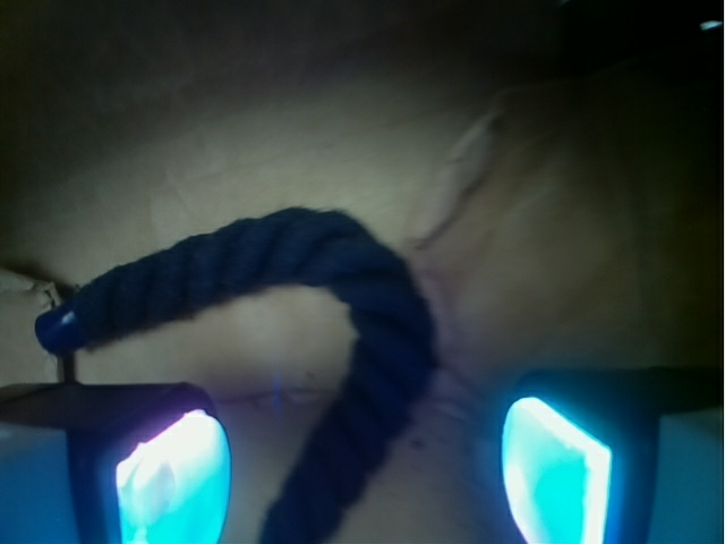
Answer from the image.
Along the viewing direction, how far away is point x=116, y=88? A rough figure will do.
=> The range from the camera to point x=116, y=88 is 9 cm.
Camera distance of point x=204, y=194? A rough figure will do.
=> The distance between the lens and point x=204, y=194 is 10 cm.
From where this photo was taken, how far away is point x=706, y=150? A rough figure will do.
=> The distance from the camera to point x=706, y=150 is 7 cm.
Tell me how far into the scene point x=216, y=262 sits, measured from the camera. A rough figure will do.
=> In camera coordinates, point x=216, y=262 has a depth of 9 cm.
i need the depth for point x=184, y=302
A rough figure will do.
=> The distance between the lens and point x=184, y=302 is 9 cm.
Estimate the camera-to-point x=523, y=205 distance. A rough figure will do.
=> From the lens, point x=523, y=205 is about 9 cm away.
